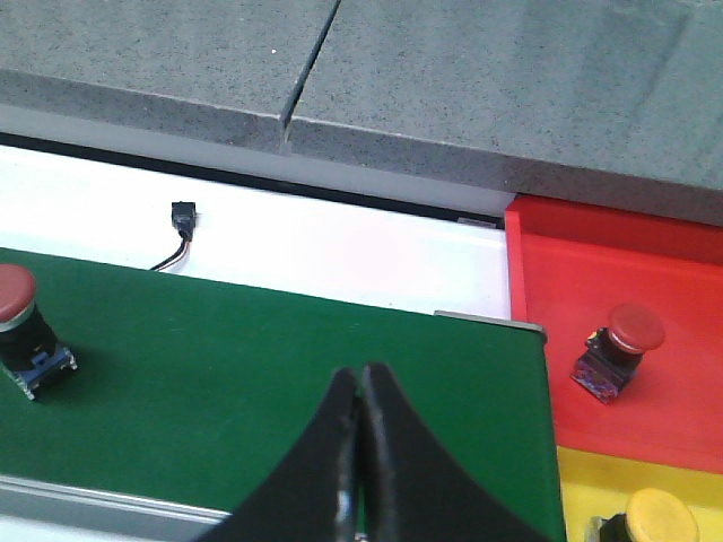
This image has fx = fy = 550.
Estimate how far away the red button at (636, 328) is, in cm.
37.0
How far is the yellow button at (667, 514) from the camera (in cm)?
30.5
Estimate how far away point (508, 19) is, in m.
0.661
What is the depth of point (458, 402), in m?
0.343
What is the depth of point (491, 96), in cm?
53.9
